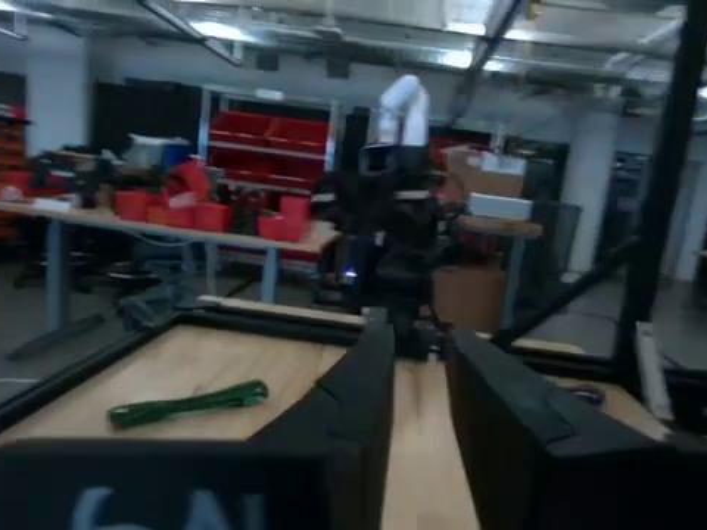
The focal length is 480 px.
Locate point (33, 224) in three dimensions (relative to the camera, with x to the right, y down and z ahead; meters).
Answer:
(-2.739, -0.347, 4.251)

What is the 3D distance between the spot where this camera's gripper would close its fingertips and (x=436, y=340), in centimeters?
68.5

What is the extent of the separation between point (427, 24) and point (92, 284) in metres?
3.51

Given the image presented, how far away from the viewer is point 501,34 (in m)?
4.17

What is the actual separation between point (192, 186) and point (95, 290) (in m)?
1.76

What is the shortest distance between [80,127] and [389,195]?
5217mm

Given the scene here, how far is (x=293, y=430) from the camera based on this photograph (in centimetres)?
6.1

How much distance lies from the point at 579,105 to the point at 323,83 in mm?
2680

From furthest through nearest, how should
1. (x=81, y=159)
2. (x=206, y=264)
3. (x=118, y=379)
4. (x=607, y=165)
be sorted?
(x=607, y=165) > (x=206, y=264) > (x=81, y=159) > (x=118, y=379)

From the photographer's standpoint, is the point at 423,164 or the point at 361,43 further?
the point at 361,43

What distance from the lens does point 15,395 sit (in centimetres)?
49.2

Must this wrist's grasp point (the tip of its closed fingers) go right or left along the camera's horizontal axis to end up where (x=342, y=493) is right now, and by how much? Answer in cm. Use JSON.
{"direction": "left", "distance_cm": 1.8}

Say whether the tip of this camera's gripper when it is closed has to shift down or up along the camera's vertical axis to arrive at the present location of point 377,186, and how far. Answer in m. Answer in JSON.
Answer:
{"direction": "up", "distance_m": 0.118}

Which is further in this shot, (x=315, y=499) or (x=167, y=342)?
(x=167, y=342)

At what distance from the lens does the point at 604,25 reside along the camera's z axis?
4.03m

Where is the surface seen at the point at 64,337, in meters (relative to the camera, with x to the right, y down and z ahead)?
(-1.657, 0.420, 2.830)

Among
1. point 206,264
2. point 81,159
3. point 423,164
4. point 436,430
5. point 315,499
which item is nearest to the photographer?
point 315,499

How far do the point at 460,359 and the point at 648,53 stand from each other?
17.452 ft

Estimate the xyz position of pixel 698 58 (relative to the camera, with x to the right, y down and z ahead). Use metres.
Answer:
(0.500, -0.300, 0.655)

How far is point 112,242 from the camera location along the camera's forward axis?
3.69m

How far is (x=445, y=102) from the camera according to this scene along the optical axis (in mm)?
4892

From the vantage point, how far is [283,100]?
4.67 m

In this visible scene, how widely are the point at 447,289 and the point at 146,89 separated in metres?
3.91

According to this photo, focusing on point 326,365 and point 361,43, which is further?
point 361,43

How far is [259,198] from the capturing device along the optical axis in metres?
2.43

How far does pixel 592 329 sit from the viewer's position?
10.688ft

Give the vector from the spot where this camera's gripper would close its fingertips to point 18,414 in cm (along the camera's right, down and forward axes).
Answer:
(-34.1, 12.5, 37.0)
